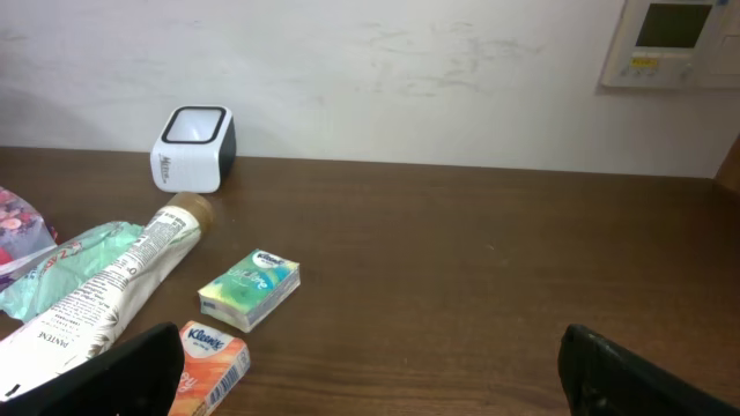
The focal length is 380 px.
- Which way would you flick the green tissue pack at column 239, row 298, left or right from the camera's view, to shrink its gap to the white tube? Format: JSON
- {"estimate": "left"}
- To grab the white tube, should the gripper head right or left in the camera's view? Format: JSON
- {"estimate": "left"}
